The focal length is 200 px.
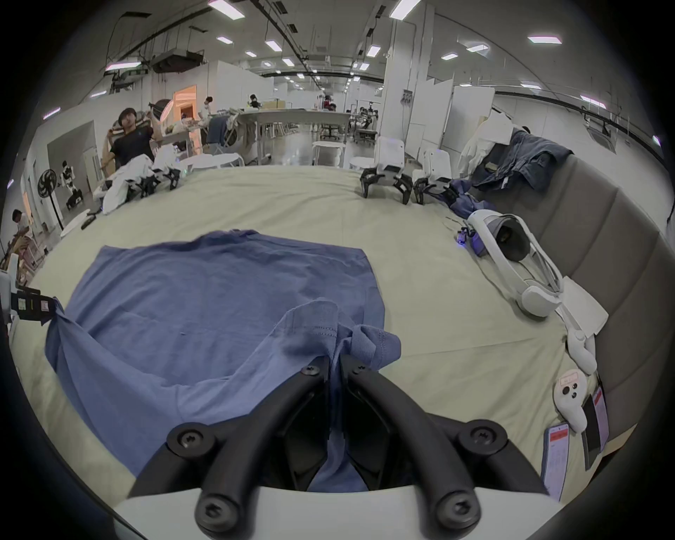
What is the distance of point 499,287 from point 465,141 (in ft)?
10.631

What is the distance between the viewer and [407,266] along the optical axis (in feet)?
1.071

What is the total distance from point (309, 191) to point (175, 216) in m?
0.377

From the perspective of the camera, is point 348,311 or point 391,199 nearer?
point 348,311

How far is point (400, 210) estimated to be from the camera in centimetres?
50.3

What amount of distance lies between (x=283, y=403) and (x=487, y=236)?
1.449 ft

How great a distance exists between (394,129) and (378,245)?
573.7 cm

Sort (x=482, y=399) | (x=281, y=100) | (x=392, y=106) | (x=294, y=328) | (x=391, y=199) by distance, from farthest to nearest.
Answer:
(x=281, y=100)
(x=392, y=106)
(x=391, y=199)
(x=482, y=399)
(x=294, y=328)

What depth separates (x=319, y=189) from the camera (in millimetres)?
547

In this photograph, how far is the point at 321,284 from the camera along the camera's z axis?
255mm

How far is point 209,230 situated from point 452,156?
11.895ft

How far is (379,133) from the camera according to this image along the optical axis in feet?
15.215

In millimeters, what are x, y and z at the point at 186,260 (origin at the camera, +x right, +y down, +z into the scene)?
(-255, -16, 274)

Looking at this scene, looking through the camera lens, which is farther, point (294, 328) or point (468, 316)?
point (468, 316)

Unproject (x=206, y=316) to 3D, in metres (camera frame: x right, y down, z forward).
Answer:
(-0.162, 0.057, 0.207)

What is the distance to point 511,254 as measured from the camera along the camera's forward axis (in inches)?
15.48

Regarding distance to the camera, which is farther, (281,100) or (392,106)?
(281,100)

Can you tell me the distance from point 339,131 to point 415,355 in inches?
243.16

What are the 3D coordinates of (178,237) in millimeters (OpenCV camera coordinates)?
(-334, -70, 328)

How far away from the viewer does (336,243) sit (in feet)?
1.159

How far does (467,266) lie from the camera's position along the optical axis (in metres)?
0.347

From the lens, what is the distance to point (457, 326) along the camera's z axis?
0.789ft

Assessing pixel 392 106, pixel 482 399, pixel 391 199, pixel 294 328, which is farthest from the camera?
pixel 392 106
